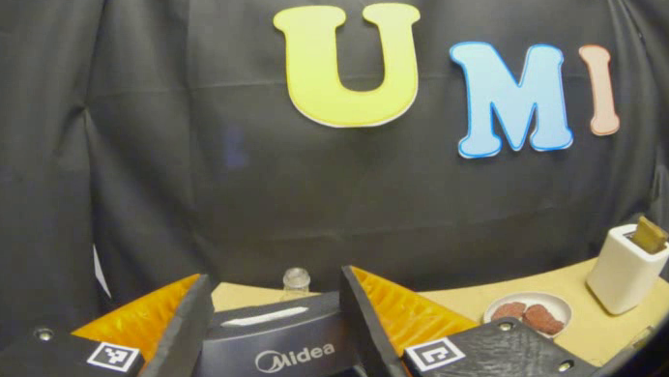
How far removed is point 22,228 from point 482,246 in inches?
43.16

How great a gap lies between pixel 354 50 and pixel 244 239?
56.5 cm

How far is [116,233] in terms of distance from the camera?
28.67 inches

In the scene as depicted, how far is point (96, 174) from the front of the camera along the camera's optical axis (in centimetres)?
66.1

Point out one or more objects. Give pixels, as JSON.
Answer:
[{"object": "rice cooker", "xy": [275, 358]}, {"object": "plate", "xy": [531, 313]}]

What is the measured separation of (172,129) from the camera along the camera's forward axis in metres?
0.668

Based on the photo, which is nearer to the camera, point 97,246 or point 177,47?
point 177,47

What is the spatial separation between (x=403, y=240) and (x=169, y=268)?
2.045 ft

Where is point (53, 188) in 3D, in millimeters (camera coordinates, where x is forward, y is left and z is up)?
(521, 663, -42)

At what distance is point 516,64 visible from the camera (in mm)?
629

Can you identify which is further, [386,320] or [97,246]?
[97,246]

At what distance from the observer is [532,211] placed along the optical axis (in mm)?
702

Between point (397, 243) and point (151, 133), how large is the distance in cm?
67.7

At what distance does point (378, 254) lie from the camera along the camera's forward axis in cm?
72.1

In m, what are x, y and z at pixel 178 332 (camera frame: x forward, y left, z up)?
(0.108, 0.060, -0.074)

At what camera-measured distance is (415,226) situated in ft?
2.317

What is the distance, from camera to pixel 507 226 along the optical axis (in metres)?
0.710

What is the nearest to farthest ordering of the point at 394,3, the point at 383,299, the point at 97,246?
1. the point at 383,299
2. the point at 394,3
3. the point at 97,246
